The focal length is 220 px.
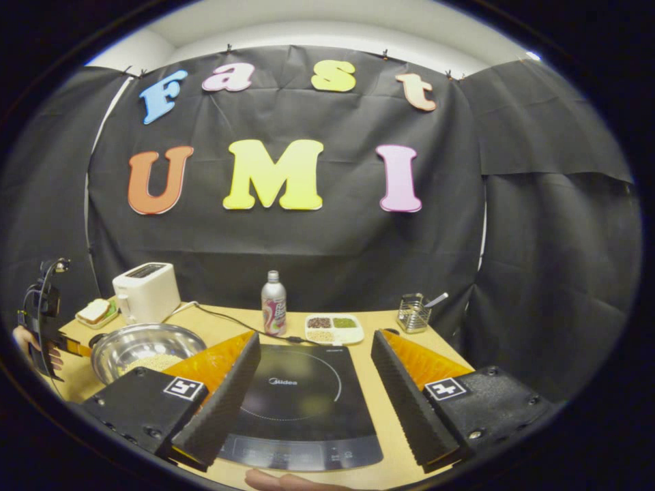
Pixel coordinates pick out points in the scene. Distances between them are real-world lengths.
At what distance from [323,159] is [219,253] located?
55.9cm

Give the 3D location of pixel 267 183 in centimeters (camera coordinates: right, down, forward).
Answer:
(-21.8, -26.4, 75.7)

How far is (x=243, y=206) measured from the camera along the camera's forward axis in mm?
755

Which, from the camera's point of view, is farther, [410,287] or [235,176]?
[410,287]

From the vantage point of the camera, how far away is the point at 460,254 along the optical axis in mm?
804

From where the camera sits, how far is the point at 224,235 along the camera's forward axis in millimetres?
750

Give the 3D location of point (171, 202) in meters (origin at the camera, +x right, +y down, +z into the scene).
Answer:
(-0.607, -0.196, 0.681)

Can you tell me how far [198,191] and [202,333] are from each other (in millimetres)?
581

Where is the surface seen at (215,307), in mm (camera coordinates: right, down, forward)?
(-391, 248, 663)

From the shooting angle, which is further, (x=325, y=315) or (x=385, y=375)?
(x=325, y=315)

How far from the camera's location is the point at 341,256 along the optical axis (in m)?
0.795

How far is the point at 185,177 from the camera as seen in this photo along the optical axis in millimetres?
687

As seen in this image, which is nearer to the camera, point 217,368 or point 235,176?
point 217,368

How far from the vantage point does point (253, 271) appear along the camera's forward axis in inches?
30.41

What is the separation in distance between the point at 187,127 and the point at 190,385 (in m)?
1.006

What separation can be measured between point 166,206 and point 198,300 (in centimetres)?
45.6

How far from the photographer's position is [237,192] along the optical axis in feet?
2.447

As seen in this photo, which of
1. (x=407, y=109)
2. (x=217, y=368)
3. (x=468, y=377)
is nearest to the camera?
(x=468, y=377)

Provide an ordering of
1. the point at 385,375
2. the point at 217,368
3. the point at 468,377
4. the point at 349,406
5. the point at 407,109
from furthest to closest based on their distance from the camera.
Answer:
1. the point at 407,109
2. the point at 349,406
3. the point at 385,375
4. the point at 217,368
5. the point at 468,377

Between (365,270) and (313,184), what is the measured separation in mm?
408

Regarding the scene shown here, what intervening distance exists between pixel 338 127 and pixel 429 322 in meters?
1.013

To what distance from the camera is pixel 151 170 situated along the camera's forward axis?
0.626m

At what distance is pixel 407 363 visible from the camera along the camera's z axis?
0.096 m
